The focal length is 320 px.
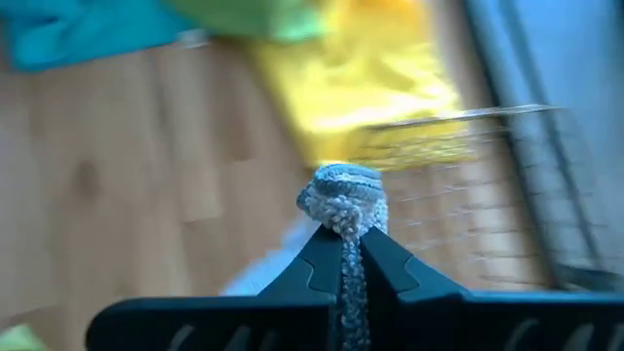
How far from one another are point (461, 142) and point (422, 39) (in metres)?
0.150

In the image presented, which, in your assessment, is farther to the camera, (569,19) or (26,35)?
(569,19)

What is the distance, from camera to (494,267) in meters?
0.396

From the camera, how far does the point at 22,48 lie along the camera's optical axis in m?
0.284

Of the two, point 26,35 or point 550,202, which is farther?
point 550,202

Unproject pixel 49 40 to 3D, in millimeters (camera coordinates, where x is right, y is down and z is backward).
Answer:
(-246, -126, -290)

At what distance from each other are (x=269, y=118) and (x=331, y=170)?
0.847 ft

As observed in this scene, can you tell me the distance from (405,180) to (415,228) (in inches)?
2.28

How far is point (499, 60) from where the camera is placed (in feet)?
1.513

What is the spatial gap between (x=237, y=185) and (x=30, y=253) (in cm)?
17.7

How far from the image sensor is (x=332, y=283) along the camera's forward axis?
0.063 meters

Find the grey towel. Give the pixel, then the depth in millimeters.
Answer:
[341,199], 95 millimeters

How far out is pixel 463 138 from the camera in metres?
0.420

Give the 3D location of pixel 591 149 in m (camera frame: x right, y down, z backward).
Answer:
(0.401, -0.039, -0.455)

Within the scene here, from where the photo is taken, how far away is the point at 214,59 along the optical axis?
33.9cm

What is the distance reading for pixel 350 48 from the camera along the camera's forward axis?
1.278 ft

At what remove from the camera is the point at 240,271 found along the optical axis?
1.004ft

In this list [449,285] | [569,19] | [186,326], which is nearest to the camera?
[186,326]
